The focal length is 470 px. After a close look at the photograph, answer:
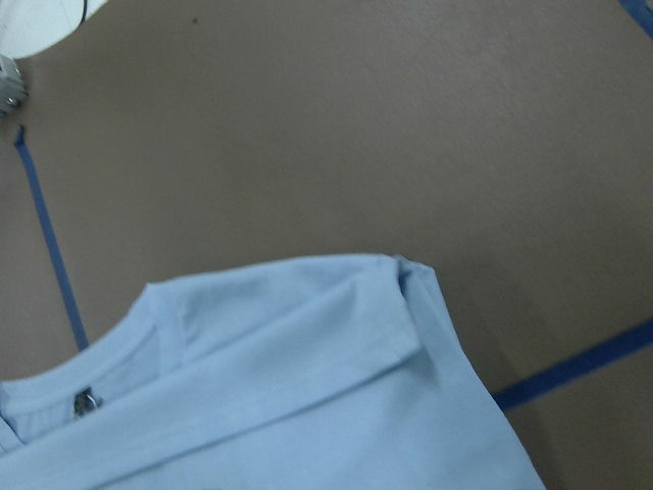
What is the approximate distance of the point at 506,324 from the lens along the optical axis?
0.772ft

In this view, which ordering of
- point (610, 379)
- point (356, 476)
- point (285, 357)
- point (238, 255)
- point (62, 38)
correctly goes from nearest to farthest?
point (610, 379)
point (356, 476)
point (285, 357)
point (238, 255)
point (62, 38)

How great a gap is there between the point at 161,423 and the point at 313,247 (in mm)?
149

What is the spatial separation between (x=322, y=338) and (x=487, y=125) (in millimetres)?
147

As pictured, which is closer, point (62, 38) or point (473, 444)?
point (473, 444)

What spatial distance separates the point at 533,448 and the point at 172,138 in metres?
0.291

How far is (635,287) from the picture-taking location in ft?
0.713

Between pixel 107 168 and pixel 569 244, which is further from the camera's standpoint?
pixel 107 168

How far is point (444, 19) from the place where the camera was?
0.271 meters

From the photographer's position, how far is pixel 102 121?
36.5 cm

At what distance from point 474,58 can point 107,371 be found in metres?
0.309

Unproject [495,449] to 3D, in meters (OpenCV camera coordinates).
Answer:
(0.081, 0.099, 0.227)

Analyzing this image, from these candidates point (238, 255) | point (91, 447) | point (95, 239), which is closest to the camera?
point (238, 255)

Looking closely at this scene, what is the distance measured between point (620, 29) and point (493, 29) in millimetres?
62

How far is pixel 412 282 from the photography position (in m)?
0.252

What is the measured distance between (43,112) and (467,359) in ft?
1.255

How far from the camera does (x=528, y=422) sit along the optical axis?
0.740ft

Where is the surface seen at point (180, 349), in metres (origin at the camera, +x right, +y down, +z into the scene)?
(-0.094, 0.068, 0.301)

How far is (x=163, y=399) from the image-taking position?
0.301 metres

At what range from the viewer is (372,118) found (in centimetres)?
27.9

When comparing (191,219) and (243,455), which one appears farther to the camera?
(191,219)

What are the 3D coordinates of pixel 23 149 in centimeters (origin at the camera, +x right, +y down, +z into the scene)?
(-25.4, -7.9, 39.4)

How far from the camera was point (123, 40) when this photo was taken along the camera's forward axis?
1.211 feet
